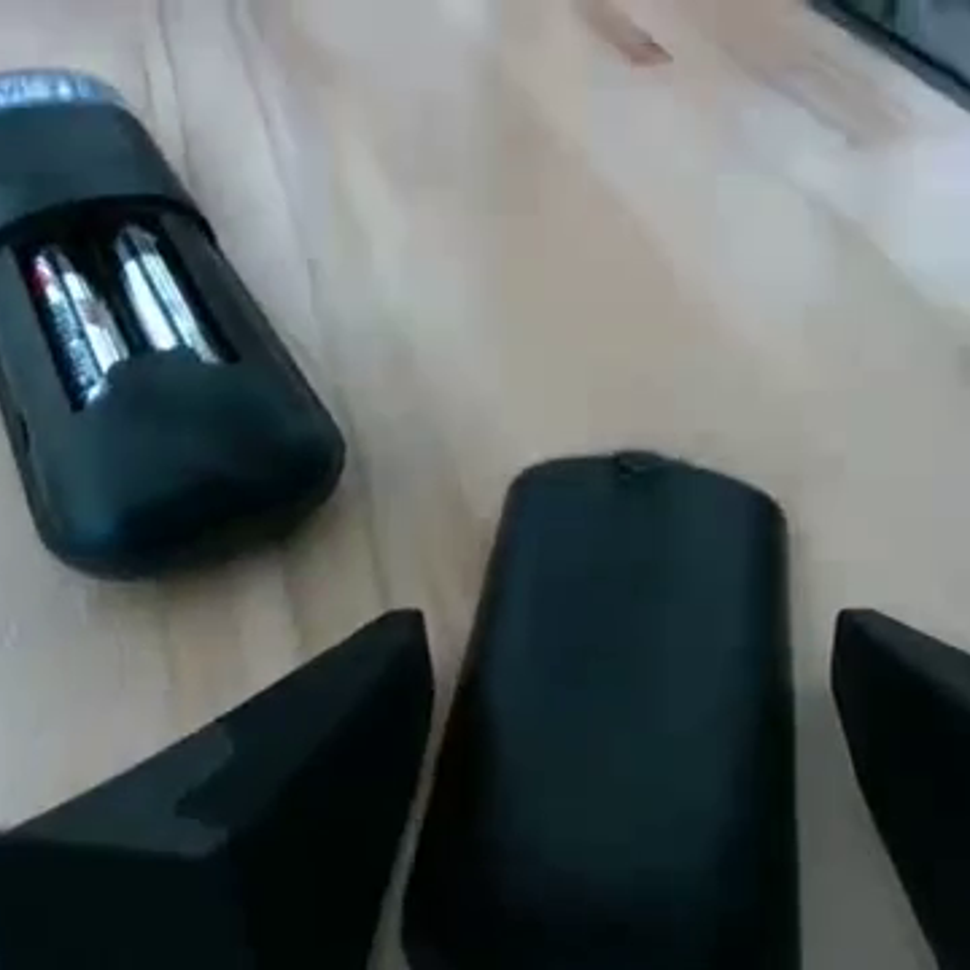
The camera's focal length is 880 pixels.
Find: distance between gripper tips and the black oblong battery cover seen at x=607, y=844. In cm, please. Number only.
=> 2.9
Is the silver battery seen at x=87, y=335 positioned less than 20 centimetres from the arm's fingertips? (Y/N)
=> Y
